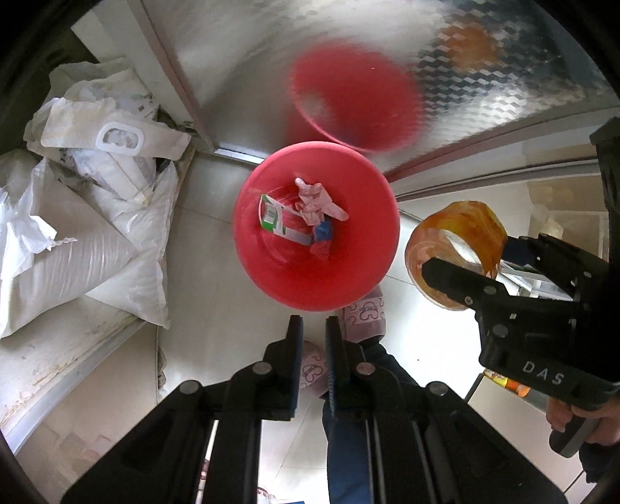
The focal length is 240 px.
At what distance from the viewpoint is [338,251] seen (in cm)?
44.3

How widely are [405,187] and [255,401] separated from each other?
37.3cm

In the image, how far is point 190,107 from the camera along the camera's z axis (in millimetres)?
221

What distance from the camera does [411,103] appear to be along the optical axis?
0.154 metres

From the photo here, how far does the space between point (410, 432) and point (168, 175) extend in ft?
1.373

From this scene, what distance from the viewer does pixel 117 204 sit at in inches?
10.63

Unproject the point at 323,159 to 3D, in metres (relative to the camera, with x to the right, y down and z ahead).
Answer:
(0.012, -0.138, 0.303)

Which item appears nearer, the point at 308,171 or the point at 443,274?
the point at 443,274

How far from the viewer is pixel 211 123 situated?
272 millimetres

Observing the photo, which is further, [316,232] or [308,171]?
[316,232]

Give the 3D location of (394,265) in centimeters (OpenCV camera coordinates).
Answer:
(19.6, 1.1, 55.8)

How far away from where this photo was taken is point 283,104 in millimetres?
211

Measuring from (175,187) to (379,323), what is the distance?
497 mm

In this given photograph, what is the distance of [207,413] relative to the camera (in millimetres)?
61

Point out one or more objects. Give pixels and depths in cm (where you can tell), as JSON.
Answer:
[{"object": "crumpled white tissue", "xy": [314, 200], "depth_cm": 42.4}, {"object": "red bin", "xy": [271, 287], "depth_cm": 27.7}, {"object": "shiny metal door", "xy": [252, 58]}, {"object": "orange plastic bottle", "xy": [457, 229], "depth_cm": 12.4}, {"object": "raised ledge", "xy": [58, 349]}, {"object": "green-and-white carton", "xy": [273, 217], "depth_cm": 36.2}]

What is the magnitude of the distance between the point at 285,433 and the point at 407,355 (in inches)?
16.86

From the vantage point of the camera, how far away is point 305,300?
0.296m

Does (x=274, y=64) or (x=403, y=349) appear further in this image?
(x=403, y=349)
